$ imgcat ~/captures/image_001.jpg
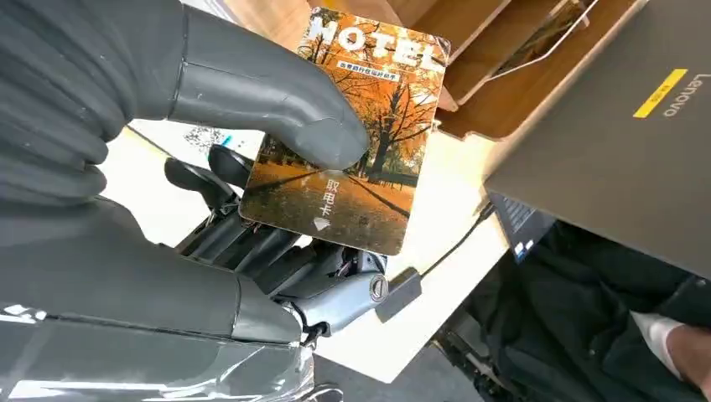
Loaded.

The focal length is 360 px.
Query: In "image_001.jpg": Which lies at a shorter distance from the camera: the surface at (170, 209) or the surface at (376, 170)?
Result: surface at (376, 170)
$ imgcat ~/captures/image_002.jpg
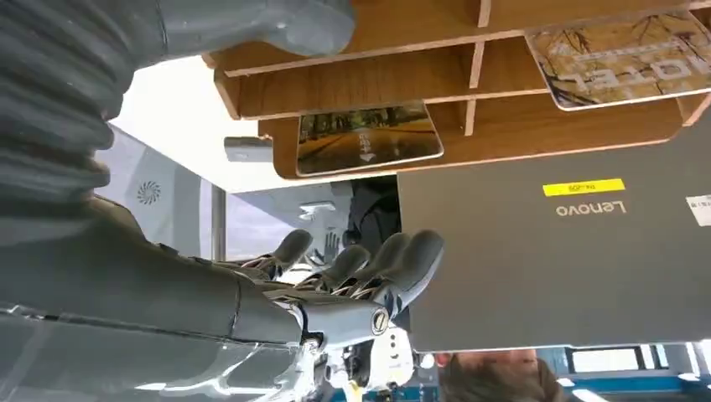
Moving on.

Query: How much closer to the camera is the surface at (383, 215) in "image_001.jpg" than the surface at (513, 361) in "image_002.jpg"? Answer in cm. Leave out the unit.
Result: 46.4
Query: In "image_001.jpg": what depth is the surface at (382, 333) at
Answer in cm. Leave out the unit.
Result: 50.0
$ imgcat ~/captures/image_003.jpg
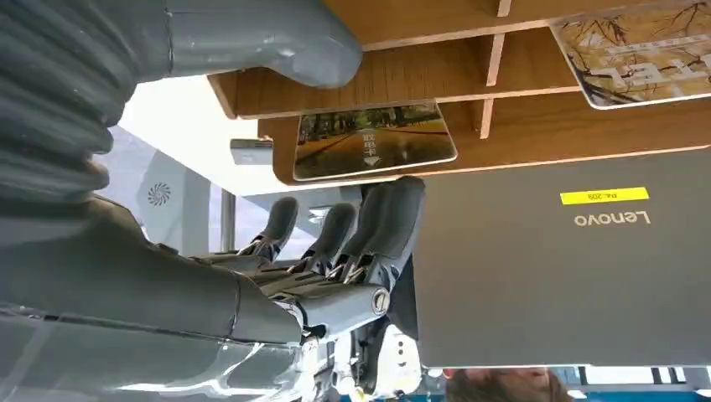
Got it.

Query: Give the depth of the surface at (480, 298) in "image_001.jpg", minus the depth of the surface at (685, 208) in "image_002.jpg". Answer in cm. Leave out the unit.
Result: 50.2
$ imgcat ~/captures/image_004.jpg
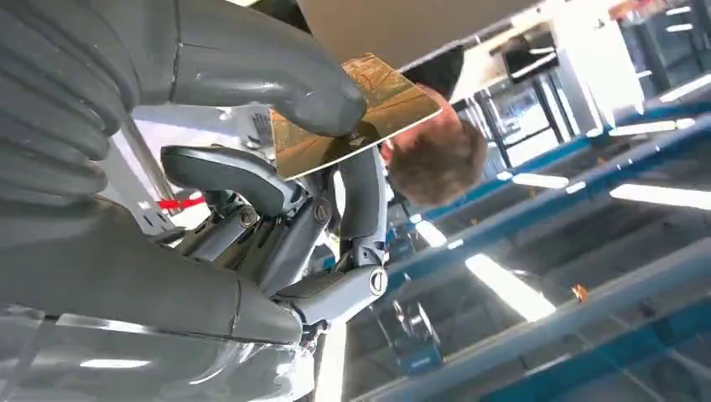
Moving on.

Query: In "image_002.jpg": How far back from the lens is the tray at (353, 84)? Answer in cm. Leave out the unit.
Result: 15.3
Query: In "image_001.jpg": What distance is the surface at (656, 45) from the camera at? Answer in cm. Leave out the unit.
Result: 41.8
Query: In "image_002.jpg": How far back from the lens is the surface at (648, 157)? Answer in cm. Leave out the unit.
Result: 34.4
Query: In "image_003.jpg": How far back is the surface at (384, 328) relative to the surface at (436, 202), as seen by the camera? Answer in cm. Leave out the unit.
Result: 158.8
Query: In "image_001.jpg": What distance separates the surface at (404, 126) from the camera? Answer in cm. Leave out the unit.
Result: 12.6
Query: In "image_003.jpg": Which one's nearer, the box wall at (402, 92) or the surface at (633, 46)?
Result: surface at (633, 46)
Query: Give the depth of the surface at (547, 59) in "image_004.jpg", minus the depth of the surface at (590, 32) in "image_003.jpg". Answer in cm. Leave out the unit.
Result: 262.0
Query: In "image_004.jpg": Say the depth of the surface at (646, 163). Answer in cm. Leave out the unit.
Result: 415.5
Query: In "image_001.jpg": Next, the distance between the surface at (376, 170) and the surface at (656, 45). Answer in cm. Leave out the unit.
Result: 48.4
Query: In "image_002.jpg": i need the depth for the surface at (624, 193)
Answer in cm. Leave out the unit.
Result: 33.3
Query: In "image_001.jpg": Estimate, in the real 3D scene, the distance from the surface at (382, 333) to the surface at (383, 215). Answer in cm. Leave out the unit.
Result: 41.7
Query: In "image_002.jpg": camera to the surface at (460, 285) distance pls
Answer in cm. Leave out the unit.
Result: 32.4
